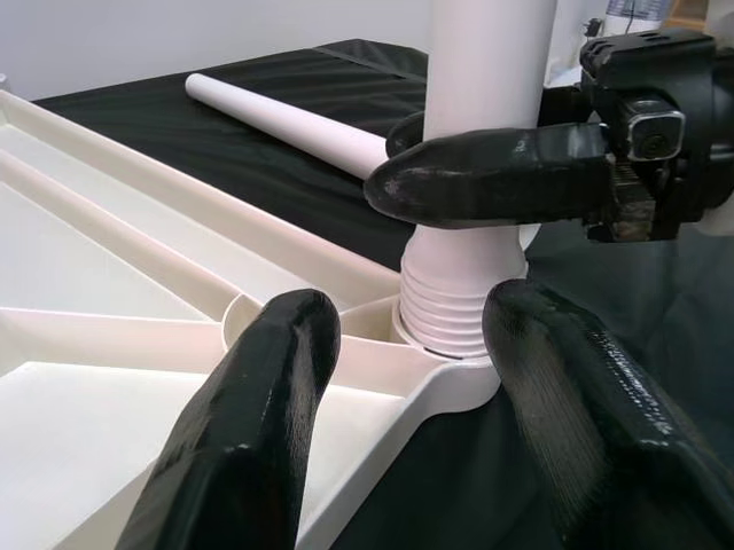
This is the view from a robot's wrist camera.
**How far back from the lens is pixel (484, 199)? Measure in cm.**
approximately 13cm

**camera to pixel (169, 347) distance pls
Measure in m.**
approximately 0.20m

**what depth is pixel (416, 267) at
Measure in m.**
approximately 0.18m

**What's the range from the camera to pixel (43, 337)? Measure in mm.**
approximately 208mm

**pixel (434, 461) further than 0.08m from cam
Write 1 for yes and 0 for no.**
1

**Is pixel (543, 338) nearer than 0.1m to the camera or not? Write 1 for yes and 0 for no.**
1

